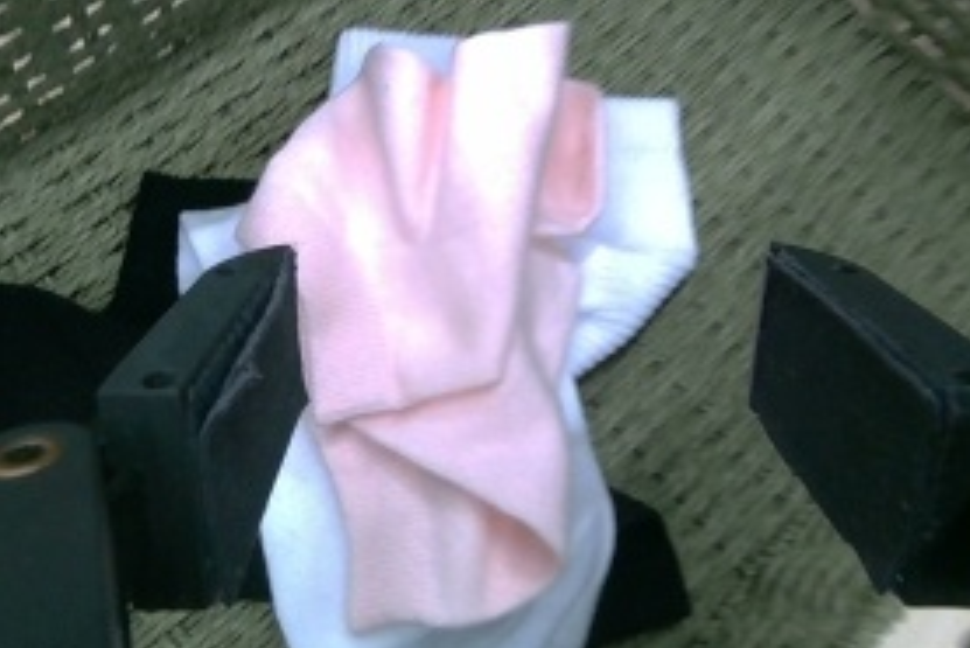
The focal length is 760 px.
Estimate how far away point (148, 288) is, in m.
0.214
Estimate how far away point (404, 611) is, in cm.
16.1
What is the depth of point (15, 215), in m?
0.229
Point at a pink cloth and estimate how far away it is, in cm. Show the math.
Pixel: (432, 187)
Opposite edges: (420, 64), (420, 621)
Apparent size = 621 - 64 = 557 px
Physical size: about 12.7 cm
Distance = focal length * physical size / apparent size = 760 * 12.7 / 557 = 17.3 cm
